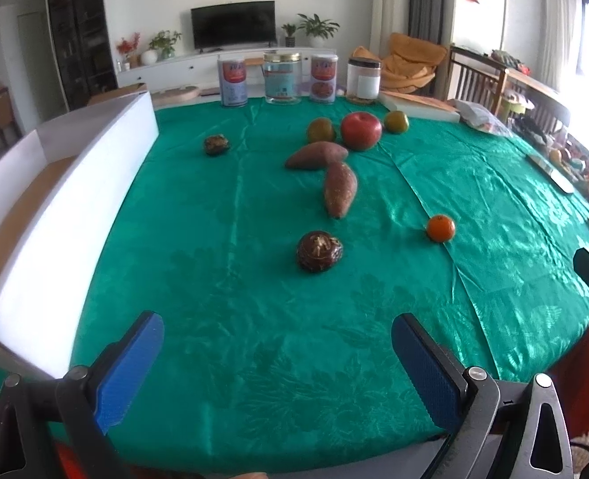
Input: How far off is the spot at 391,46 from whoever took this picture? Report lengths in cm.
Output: About 204.4 cm.
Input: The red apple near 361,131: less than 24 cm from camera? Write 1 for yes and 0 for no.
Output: 0
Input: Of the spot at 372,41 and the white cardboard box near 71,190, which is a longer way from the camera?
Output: The spot at 372,41.
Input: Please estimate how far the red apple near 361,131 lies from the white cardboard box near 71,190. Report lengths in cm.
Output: About 39.5 cm.
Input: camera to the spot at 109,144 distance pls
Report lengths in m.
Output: About 0.276 m.
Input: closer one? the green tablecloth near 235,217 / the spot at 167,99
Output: The green tablecloth near 235,217.
